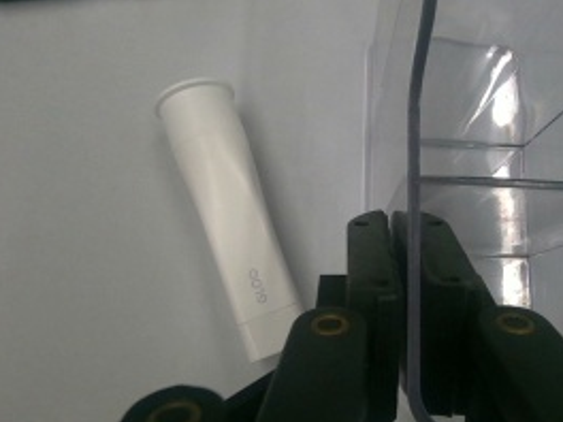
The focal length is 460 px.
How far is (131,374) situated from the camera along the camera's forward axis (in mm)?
156

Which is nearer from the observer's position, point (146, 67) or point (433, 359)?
point (433, 359)

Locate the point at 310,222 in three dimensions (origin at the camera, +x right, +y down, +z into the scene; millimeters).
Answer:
(11, 4, 164)

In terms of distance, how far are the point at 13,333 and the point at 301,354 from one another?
135mm

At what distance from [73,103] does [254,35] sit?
0.071 m

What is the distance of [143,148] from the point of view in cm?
17.5

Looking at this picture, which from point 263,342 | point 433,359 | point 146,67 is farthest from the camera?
point 146,67

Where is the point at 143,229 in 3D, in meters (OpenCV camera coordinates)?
(-0.047, 0.006, 0.168)

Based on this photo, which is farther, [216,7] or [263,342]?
[216,7]

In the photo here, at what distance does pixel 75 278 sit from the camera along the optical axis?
0.165 m

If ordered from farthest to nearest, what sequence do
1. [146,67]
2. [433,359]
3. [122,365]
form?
[146,67], [122,365], [433,359]

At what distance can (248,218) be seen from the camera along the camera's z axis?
14.3 cm

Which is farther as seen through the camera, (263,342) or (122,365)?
(122,365)

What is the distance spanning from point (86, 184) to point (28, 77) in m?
0.047

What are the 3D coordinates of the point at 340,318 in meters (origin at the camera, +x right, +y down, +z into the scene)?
(0.009, 0.017, 0.070)

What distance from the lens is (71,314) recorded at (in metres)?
0.162

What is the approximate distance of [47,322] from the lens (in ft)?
0.532

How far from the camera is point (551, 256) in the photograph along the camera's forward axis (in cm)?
15.5

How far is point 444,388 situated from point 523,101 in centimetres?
13.7

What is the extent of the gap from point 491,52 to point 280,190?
10.1 centimetres

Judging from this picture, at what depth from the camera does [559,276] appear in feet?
0.502

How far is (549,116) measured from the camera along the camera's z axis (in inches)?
6.61

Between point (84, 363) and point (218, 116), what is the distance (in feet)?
0.298
